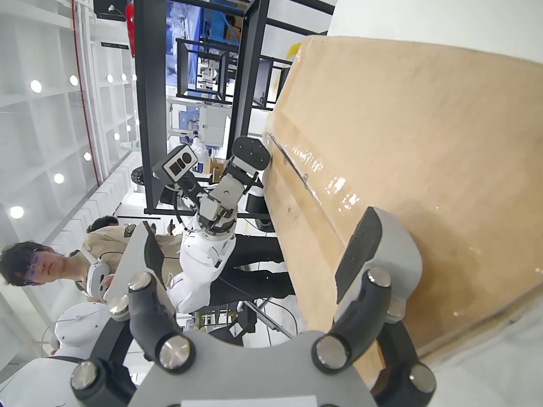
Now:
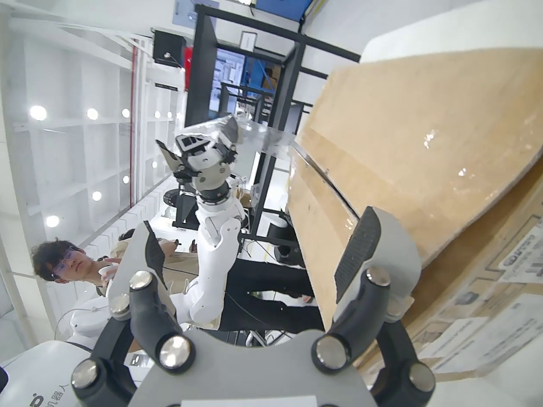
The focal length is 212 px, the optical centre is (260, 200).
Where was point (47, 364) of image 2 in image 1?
[39, 385]
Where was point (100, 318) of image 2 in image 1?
[86, 327]
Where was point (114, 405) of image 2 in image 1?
on the gripper
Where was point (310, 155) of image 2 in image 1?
[284, 149]
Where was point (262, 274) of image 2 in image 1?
[247, 249]
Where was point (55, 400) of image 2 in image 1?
out of view
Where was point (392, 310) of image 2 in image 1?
on the gripper
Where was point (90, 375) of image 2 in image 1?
on the gripper
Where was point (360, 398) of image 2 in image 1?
on the gripper
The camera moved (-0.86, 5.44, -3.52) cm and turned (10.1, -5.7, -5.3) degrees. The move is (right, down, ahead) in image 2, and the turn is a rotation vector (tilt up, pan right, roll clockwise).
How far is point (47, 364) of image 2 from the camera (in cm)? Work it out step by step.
Same point in image 1: (39, 385)
Lens distortion: too large to triangulate
Depth ≈ 34.3 cm
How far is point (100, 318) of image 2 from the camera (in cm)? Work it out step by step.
Same point in image 1: (86, 327)
Lens distortion: small
Corrected for the turn = (86, 327) rotated by (-10.1, 5.7, 5.3) degrees = (88, 353)
Disparity in y = 353 - 318 = 35 px
Pixels from centre = 353 - 200 = 153 px
Depth = (focal length × move down - pixels from centre × move ahead) / disparity = (212 × 5.44 - 153 × (-3.52)) / 35 = (1153.28 - (-538.56)) / 35 = 1691.84 / 35 = 48.3 cm
